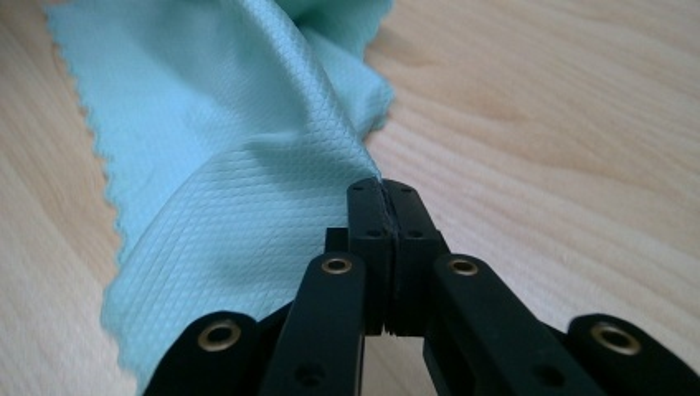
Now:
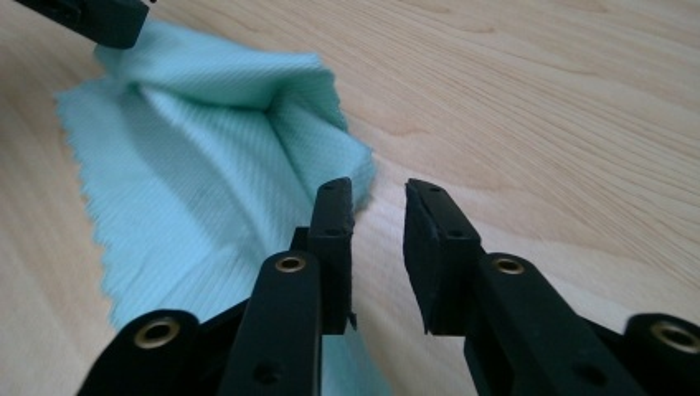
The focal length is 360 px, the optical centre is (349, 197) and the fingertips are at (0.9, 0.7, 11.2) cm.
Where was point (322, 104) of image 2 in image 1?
[347, 32]
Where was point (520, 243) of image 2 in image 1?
[534, 169]
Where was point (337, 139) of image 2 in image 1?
[352, 66]
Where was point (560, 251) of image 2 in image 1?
[572, 178]
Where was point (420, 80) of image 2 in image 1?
[434, 16]
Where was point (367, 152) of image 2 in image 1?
[381, 80]
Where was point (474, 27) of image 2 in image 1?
out of view
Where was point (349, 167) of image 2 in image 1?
[361, 93]
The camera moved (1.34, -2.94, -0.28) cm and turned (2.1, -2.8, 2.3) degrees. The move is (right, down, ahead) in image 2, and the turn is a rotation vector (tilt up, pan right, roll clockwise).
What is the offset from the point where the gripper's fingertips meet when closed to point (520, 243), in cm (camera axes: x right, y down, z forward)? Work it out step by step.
In image 1: (534, 169)
Lens distortion: small
Corrected for the turn = (534, 169) rotated by (-2.1, 2.8, -2.3) degrees = (555, 174)
Parallax in y = 174 - 243 = -69 px
Pixels from centre = 174 - 197 = -23 px
Depth = (focal length * move down - pixels from centre * move ahead) / parallax = (360 * (-2.94) - (-23) * (-0.28)) / (-69) = (-1058.4 - 6.44) / (-69) = -1064.84 / (-69) = 15.4 cm
Right of the camera = (x - centre x) * depth / focal length = (520 - 349) * 15.4 / 360 = 7.3 cm
Down from the camera = (y - centre y) * depth / focal length = (243 - 197) * 15.4 / 360 = 2.0 cm
From the fingertips = (right, down, depth) - fingertips = (7.3, 2.0, 15.4) - (0.9, 0.7, 11.2) = (6.4, 1.3, 4.2) cm
Is that point where the fingertips would close? no
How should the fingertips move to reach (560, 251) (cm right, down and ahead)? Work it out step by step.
In image 1: (572, 178)
Lens distortion: small
Corrected for the turn = (572, 178) rotated by (-2.1, 2.8, -2.3) degrees = (596, 181)
Parallax in y = 181 - 251 = -70 px
Pixels from centre = 181 - 197 = -16 px
Depth = (focal length * move down - pixels from centre * move ahead) / parallax = (360 * (-2.94) - (-16) * (-0.28)) / (-70) = (-1058.4 - 4.48) / (-70) = -1062.88 / (-70) = 15.2 cm
Right of the camera = (x - centre x) * depth / focal length = (560 - 349) * 15.2 / 360 = 8.9 cm
Down from the camera = (y - centre y) * depth / focal length = (251 - 197) * 15.2 / 360 = 2.3 cm
From the fingertips = (right, down, depth) - fingertips = (8.9, 2.3, 15.2) - (0.9, 0.7, 11.2) = (8.0, 1.6, 4.0) cm
Is that point where the fingertips would close? no
